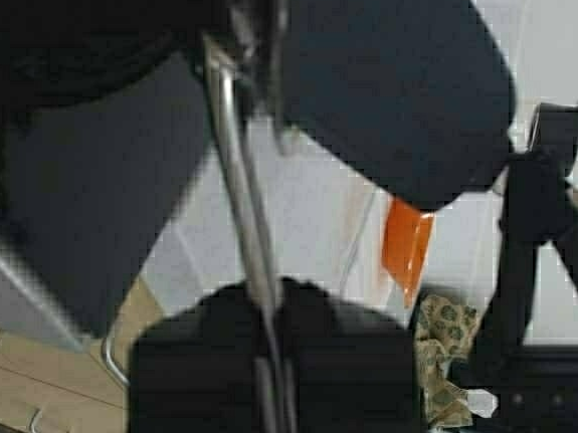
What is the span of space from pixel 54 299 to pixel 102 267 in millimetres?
23

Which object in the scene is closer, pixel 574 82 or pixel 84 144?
pixel 84 144

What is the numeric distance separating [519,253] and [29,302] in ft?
0.559

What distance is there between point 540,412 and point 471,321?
1.070 meters

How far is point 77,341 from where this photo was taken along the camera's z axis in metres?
0.237

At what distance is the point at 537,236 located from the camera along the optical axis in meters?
0.244

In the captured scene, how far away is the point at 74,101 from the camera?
20.6 cm

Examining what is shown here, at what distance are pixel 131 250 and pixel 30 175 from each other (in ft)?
0.201

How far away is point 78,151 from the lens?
0.697 feet

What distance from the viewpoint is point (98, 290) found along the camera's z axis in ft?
0.772

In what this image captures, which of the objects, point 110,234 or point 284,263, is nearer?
point 110,234

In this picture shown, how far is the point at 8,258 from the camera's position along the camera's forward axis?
0.642 feet

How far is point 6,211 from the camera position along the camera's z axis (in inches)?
7.44

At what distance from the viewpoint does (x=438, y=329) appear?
127.3 cm

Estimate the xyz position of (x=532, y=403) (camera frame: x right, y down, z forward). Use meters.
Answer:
(0.086, 0.067, 0.234)

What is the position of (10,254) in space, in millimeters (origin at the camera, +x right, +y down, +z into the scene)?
(-81, 11, 195)

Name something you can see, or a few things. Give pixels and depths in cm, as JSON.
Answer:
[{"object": "patterned cloth", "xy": [443, 356], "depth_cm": 127.0}]

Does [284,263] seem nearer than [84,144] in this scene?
No
